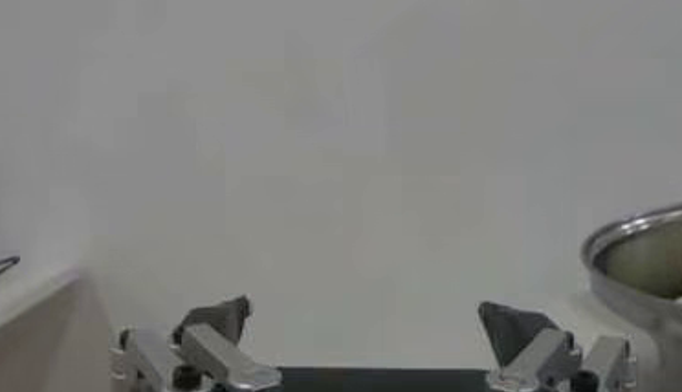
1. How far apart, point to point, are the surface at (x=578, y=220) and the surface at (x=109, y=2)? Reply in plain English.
Roughly 569 millimetres.
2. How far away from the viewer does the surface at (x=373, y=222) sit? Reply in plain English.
About 673 millimetres.
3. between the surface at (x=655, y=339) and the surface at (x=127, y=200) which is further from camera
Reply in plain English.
The farther one is the surface at (x=127, y=200).
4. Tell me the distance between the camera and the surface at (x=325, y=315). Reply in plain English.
It's roughly 694 millimetres from the lens.
